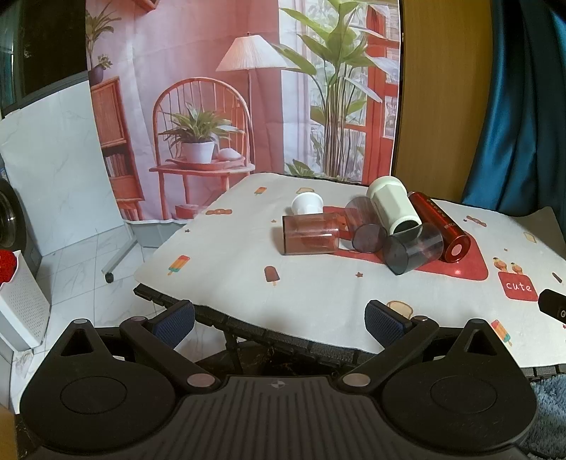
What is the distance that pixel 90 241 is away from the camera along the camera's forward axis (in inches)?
55.00

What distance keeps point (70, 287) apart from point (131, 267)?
0.390m

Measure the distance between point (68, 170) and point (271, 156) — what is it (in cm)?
125.6

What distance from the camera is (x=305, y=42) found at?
660mm

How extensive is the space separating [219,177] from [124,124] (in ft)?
1.612

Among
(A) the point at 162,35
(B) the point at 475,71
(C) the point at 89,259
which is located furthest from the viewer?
(C) the point at 89,259

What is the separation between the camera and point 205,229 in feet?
1.770

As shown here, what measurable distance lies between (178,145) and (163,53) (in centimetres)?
38.1

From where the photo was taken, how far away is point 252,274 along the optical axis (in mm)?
424

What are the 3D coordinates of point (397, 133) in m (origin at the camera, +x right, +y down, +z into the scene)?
(0.401, -0.364, 0.787)

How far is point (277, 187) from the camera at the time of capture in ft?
2.300

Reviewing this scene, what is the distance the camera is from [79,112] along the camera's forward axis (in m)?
1.040

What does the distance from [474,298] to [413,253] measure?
0.142 m

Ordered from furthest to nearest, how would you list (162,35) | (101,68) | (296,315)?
(101,68), (162,35), (296,315)

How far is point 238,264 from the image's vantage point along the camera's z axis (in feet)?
1.458

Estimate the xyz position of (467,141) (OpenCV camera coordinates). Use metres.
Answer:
(0.528, -0.280, 0.569)

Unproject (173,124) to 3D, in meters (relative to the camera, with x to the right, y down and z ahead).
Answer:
(-0.405, -0.442, 0.885)

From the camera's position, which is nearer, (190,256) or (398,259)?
(398,259)

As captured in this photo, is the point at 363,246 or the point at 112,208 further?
the point at 112,208

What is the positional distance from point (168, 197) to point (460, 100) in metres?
1.156

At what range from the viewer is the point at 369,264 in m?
0.436

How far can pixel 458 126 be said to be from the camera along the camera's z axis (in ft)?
1.878

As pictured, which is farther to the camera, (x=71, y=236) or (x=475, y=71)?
(x=71, y=236)
